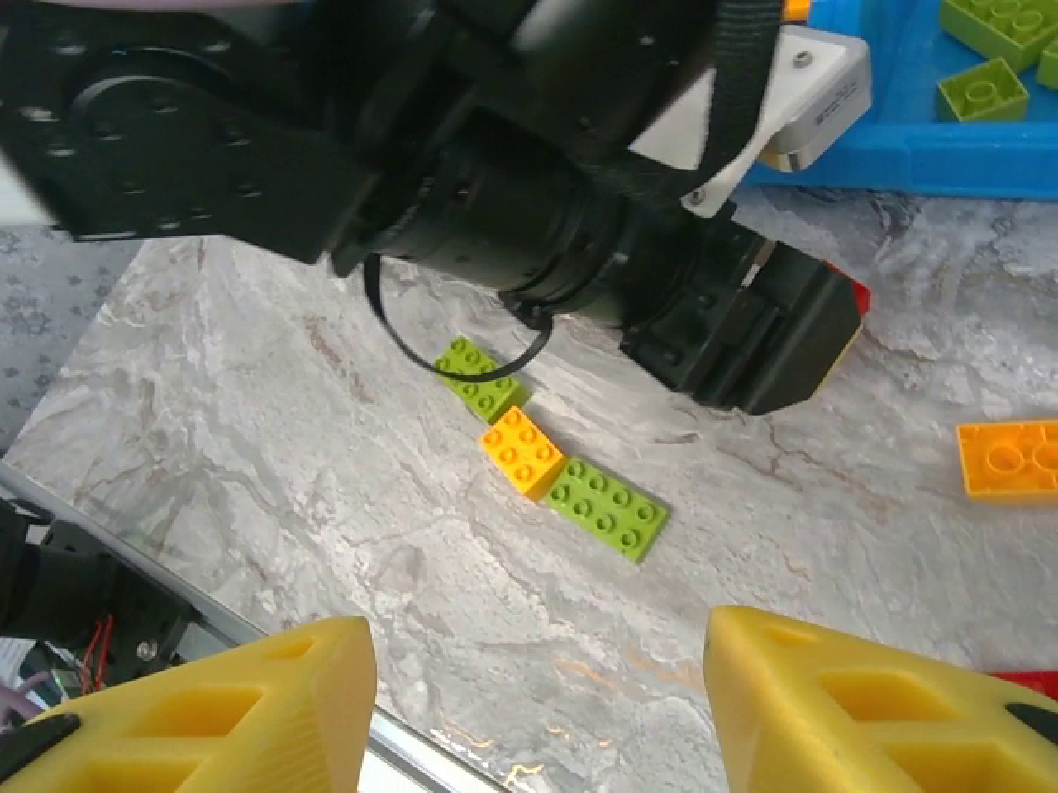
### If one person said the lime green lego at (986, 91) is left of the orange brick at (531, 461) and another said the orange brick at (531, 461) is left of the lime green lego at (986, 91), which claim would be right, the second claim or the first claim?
The second claim

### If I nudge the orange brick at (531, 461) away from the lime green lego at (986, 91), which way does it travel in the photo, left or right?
Left

